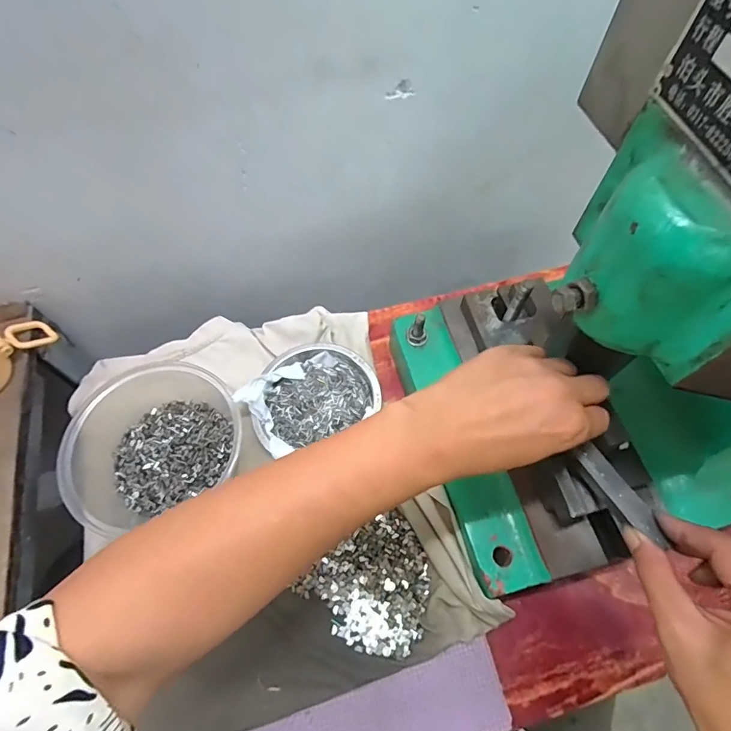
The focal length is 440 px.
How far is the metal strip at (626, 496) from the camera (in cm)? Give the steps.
Endpoints: (576, 449), (667, 549)
True size: about 8.8 cm
Size in the image = sqrt((667 - 576)^2 + (549 - 449)^2) = 135 px
Distance from the camera = focal length * true size / size in the image = 440 * 8.8 / 135 = 28.7 cm
